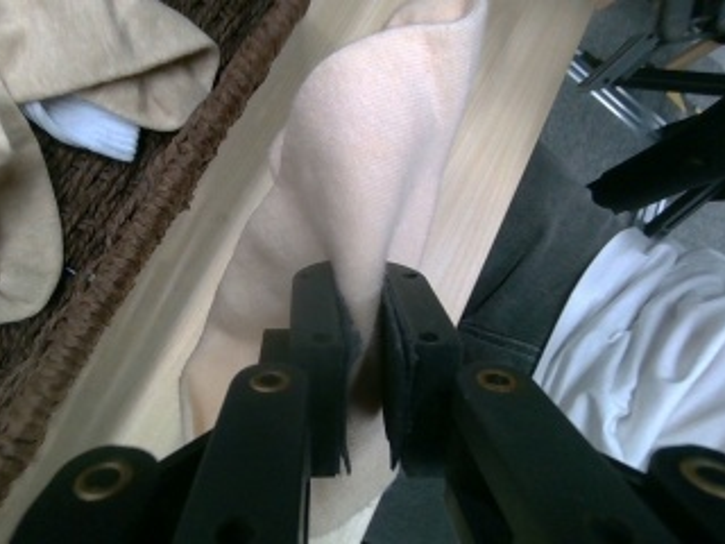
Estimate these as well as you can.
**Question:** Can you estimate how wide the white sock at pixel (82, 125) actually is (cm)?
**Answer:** 1.9 centimeters

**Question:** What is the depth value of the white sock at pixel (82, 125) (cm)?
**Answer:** 21.5 centimeters

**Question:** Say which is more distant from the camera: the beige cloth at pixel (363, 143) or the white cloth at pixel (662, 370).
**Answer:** the white cloth

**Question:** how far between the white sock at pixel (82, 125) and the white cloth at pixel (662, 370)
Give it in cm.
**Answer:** 36.8 centimeters

